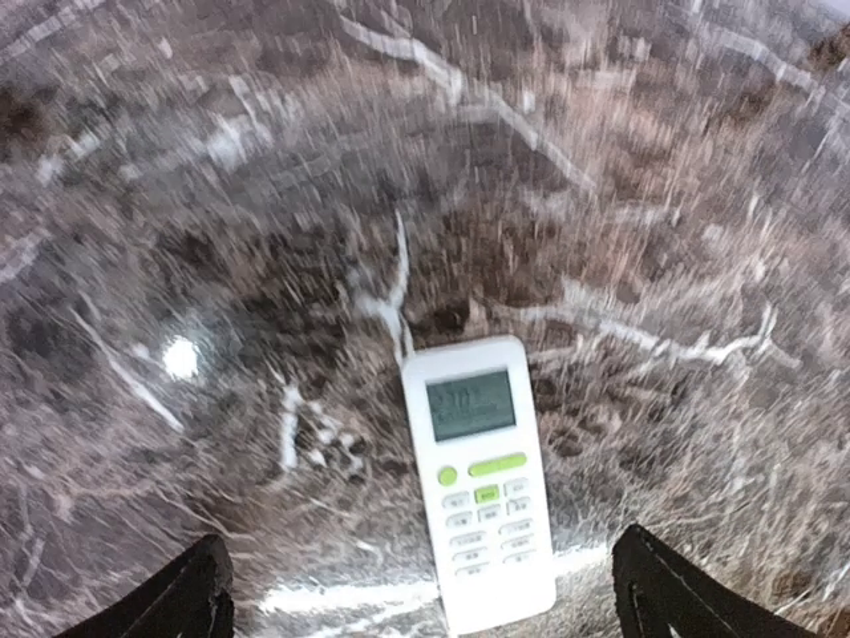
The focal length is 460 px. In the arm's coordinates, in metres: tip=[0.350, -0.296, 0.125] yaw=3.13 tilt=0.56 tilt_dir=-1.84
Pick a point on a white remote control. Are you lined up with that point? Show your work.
White remote control: pixel (468, 391)
Going straight down, the gripper lands at: (386, 469)
Error right in the image: about 0.035 m
Error up in the image: about 0.035 m
Image right, in the arm's axes = (cos(yaw), sin(yaw)) = (cos(3.13), sin(3.13)) = (-1.000, 0.012)
Image up, in the arm's axes = (-sin(yaw), cos(yaw)) = (-0.012, -1.000)
Move = error right * image right + error up * image up = 0.035 * (-1.000, 0.012) + 0.035 * (-0.012, -1.000) = (-0.035, -0.035) m
New position = tip + move = (0.350, -0.296) + (-0.035, -0.035) = (0.315, -0.331) m
Length of the move = sqrt((-0.035)^2 + (-0.035)^2) = 0.049 m
Lined up (within 0.02 m)? 0.049 >= 0.02, so no
